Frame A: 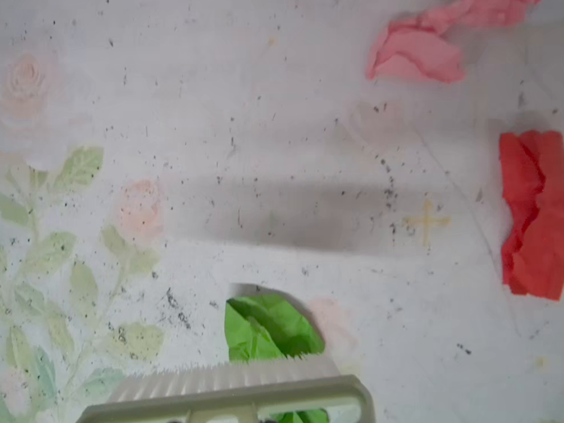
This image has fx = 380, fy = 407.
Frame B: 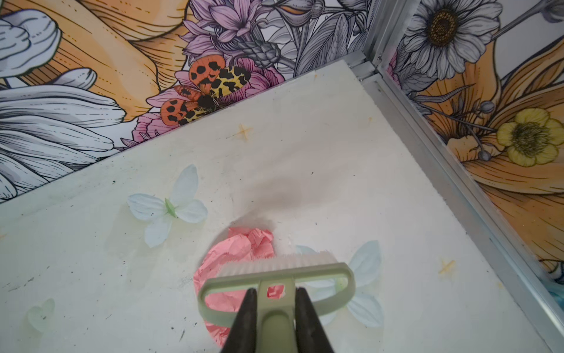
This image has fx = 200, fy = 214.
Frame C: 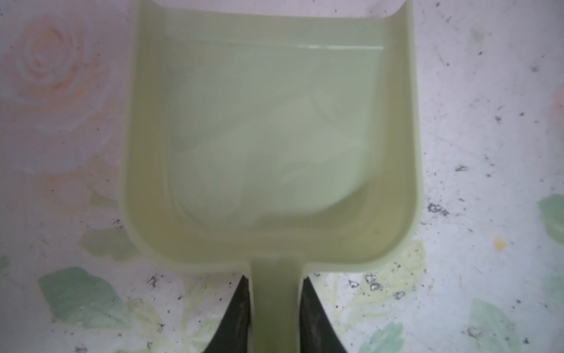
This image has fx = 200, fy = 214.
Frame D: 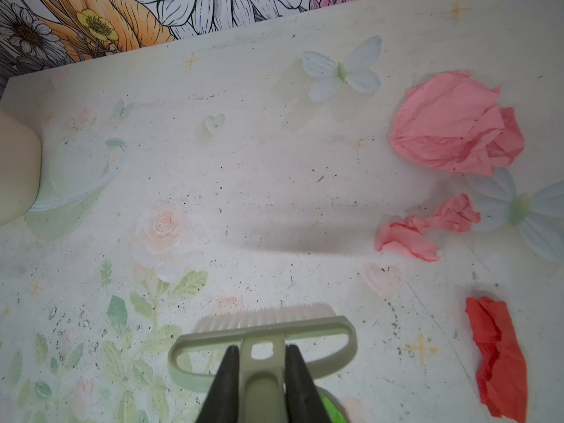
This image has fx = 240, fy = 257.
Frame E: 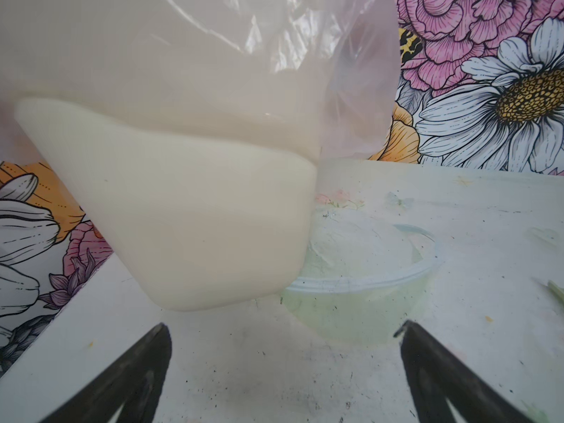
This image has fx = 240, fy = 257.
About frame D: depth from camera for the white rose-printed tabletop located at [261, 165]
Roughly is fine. 32 cm
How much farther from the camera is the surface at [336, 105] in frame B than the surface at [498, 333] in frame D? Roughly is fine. 10 cm
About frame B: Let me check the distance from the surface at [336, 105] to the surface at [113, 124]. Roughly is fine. 33 cm
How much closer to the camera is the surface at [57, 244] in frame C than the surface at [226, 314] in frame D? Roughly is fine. 16 cm
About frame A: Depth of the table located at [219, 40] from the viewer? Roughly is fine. 27 cm
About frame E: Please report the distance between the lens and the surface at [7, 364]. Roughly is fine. 26 cm
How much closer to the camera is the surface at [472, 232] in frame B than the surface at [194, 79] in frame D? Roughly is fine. 14 cm
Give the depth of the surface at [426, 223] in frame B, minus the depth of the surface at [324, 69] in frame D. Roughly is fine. -9 cm
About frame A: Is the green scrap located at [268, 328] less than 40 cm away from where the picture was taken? Yes
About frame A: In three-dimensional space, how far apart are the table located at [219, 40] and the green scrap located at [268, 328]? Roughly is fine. 19 cm
